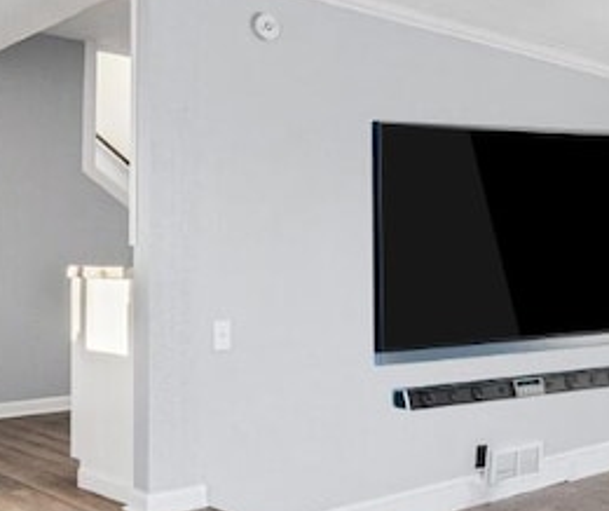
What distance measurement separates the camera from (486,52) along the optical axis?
197 inches

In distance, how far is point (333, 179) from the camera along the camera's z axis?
14.2ft

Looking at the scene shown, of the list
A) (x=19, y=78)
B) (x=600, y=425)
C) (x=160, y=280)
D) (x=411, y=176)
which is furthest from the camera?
(x=19, y=78)

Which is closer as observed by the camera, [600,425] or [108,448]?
[108,448]

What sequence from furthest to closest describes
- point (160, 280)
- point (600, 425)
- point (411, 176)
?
point (600, 425)
point (411, 176)
point (160, 280)

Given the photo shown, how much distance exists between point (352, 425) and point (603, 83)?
8.98 ft

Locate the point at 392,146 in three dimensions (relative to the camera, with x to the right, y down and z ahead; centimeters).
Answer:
(42, -51, 451)

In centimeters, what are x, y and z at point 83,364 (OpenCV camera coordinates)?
(-96, 49, 436)

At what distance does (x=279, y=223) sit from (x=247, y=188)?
0.22 meters

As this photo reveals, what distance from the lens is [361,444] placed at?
4.41 m

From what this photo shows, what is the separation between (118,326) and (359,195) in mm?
1215

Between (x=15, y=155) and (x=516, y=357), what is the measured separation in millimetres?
3592

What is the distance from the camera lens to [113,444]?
4.09 meters

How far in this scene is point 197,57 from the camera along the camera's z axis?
388 centimetres

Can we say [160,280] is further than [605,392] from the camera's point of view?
No

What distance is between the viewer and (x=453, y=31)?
4.81 metres

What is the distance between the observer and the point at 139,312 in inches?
149

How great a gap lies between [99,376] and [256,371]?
690 mm

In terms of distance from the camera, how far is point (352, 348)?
172 inches

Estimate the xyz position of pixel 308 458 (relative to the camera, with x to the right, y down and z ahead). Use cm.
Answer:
(2, 89, 419)

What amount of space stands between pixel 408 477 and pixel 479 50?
7.28 ft

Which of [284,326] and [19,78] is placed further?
[19,78]

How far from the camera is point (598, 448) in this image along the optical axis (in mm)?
5533
